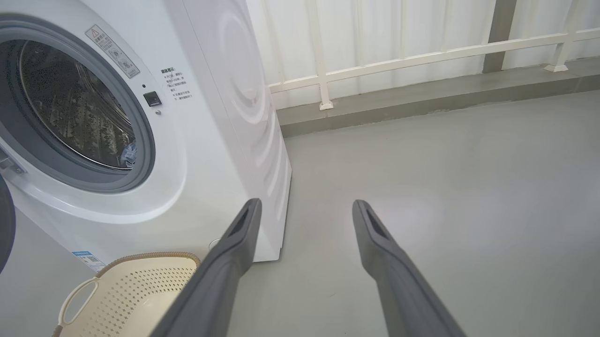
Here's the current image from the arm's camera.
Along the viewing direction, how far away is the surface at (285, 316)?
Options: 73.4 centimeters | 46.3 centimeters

46.3 centimeters

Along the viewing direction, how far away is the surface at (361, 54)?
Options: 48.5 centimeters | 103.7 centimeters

103.7 centimeters

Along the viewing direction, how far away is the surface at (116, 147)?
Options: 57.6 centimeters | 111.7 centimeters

57.6 centimeters

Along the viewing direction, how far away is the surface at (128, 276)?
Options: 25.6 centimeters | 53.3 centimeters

53.3 centimeters

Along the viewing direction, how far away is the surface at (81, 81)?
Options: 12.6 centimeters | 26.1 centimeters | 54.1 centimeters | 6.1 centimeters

54.1 centimeters

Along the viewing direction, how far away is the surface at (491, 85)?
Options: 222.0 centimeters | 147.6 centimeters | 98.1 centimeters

98.1 centimeters

